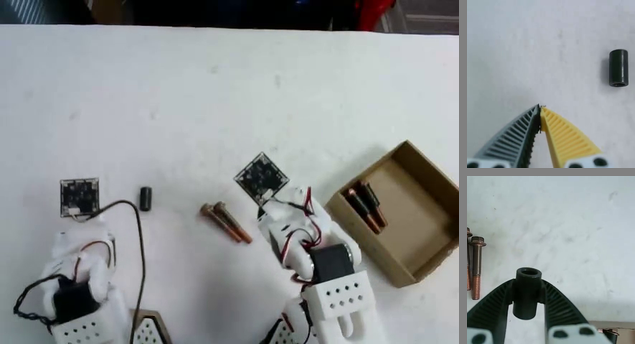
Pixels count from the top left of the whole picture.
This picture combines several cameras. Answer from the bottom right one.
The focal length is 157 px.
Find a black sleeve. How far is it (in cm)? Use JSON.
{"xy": [527, 277], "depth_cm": 11.8}
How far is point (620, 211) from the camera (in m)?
0.296
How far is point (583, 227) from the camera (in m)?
0.262
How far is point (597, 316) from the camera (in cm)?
23.9
